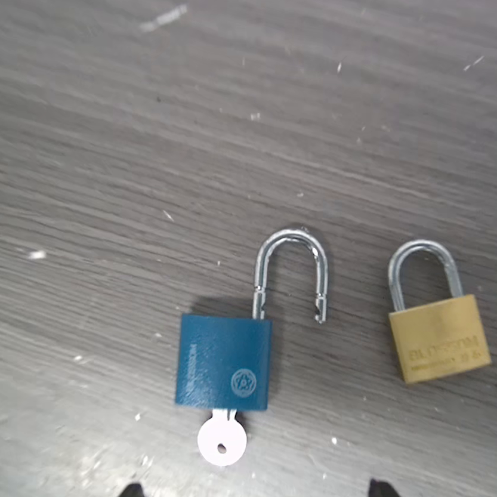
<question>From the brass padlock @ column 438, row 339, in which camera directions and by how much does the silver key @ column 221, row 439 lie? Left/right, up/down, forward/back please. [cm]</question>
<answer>left 8.7 centimeters, down 3.9 centimeters, forward 0.5 centimeters</answer>
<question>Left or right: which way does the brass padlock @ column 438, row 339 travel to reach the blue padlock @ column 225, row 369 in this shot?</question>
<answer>left</answer>
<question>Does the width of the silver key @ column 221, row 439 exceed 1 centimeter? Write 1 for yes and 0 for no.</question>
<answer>1</answer>
